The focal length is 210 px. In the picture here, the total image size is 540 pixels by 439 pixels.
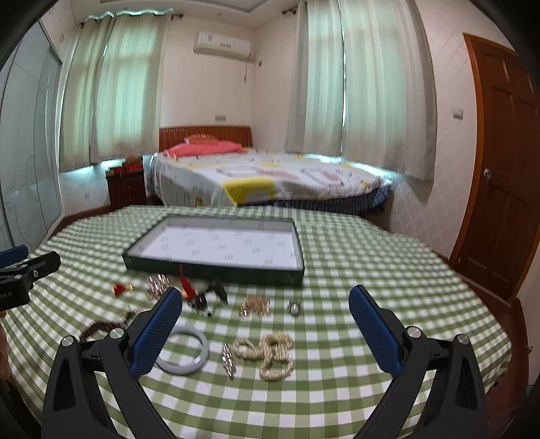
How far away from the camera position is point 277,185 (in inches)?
32.75

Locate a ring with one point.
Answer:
[294,308]

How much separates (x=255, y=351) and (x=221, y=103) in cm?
311.3

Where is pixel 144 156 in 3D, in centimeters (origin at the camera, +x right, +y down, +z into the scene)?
(-146.6, -93.2, 211.2)

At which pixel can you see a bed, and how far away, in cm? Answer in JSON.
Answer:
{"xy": [270, 179], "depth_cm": 85.0}

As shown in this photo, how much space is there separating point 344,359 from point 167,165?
1.71 metres

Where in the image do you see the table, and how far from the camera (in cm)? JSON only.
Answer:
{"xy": [371, 256], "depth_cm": 43.5}

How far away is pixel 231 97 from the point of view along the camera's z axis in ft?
8.43

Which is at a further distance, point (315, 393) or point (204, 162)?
point (204, 162)

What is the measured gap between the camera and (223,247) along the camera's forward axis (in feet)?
1.49

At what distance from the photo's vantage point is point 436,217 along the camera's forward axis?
1204mm

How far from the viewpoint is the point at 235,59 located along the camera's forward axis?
229.1 centimetres

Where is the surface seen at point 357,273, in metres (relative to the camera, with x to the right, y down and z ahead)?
(0.188, 0.082, 0.380)

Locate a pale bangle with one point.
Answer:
[186,353]

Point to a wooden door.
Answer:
(500,169)

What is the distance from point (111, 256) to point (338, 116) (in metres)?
2.03

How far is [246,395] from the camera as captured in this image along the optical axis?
169mm

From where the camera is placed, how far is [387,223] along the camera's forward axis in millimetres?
1602

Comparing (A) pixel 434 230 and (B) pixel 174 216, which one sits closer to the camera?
(B) pixel 174 216

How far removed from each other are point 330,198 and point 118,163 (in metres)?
2.40

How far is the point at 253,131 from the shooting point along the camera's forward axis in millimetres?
2891

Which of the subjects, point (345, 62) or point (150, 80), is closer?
point (345, 62)

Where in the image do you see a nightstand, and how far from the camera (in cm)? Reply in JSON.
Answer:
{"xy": [127, 189], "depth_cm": 188.8}
